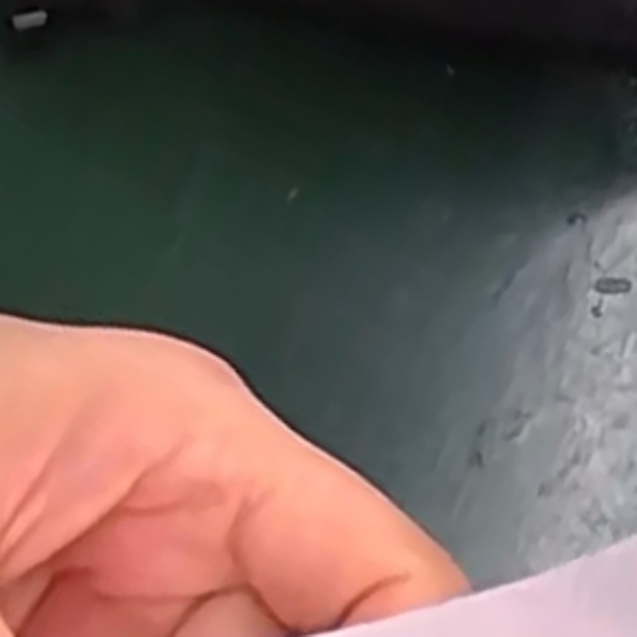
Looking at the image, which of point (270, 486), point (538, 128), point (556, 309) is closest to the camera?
point (270, 486)

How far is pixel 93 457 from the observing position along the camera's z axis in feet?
0.587

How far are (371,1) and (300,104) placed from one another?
0.118ft

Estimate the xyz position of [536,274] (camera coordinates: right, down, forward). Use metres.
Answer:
(0.055, -0.011, 0.363)

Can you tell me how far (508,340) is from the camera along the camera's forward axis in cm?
35.4

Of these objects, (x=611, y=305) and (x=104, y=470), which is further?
(x=611, y=305)

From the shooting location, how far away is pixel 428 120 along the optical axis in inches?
15.92

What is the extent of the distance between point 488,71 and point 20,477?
0.268 m

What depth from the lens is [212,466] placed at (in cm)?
17.8

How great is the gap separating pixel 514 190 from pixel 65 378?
219mm

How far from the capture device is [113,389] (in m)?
0.185

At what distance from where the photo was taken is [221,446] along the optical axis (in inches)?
7.07

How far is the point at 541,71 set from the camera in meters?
0.414

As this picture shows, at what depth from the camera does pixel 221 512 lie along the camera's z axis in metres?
0.179

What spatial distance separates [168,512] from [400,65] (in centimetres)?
25.4

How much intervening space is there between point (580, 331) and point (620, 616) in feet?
0.721

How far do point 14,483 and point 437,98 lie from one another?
259 mm

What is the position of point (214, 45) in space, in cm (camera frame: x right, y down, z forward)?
(-3.1, -8.1, 42.6)

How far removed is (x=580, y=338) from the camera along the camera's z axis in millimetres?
351

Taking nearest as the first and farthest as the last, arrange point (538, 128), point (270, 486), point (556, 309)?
point (270, 486)
point (556, 309)
point (538, 128)

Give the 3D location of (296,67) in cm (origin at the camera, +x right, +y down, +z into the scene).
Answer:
(-0.6, -7.3, 41.9)

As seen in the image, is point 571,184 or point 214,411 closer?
point 214,411

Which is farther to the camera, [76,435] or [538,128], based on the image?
[538,128]
